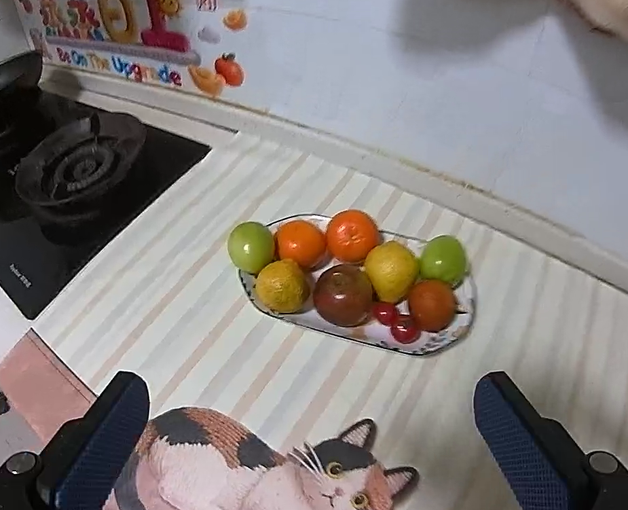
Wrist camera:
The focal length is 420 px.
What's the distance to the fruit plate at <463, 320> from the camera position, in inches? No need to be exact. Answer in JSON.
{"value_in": 17}

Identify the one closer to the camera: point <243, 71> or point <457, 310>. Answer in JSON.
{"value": "point <457, 310>"}

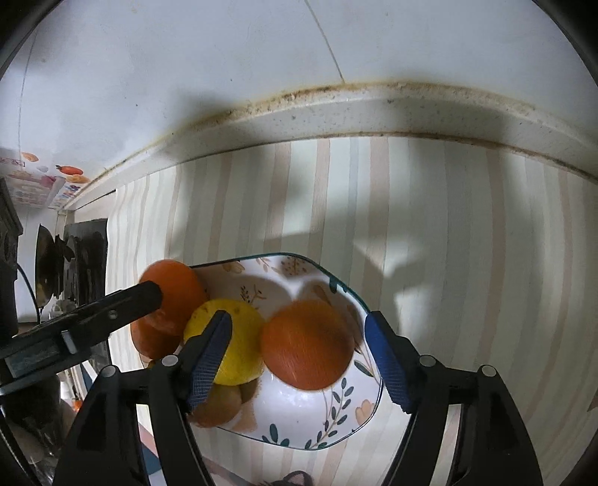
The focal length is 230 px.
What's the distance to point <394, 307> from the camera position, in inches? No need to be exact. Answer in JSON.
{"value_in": 6}

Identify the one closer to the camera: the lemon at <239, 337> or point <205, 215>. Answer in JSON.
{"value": "lemon at <239, 337>"}

